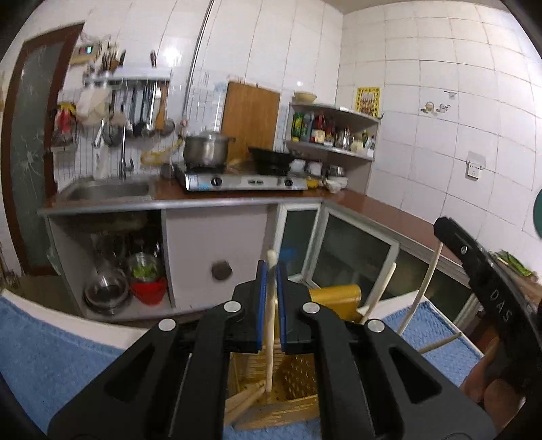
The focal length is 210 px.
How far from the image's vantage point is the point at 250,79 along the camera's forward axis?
1.291 m

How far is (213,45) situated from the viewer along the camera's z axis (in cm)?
103.5

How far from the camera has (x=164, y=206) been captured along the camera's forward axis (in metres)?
0.769

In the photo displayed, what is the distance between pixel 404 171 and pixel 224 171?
1251mm

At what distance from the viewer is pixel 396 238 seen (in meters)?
0.852

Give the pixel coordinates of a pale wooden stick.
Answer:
[270,325]

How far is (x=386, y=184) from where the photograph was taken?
1439 mm

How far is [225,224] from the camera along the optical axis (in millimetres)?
1022

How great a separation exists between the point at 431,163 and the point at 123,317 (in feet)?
6.868

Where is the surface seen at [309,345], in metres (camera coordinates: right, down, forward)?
(0.014, 0.046, 0.064)

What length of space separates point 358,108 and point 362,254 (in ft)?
4.239

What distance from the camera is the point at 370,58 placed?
1315mm

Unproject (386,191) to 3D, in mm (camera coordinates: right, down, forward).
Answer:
(895, -193, 1437)

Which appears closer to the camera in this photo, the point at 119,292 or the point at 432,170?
the point at 119,292

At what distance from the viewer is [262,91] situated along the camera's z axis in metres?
1.351

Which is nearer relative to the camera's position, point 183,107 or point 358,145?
point 183,107

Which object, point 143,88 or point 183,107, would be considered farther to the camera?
point 183,107

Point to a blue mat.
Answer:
(51, 355)

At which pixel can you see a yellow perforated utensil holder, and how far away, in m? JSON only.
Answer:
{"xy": [291, 379], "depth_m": 0.202}

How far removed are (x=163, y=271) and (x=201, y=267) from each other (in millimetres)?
226
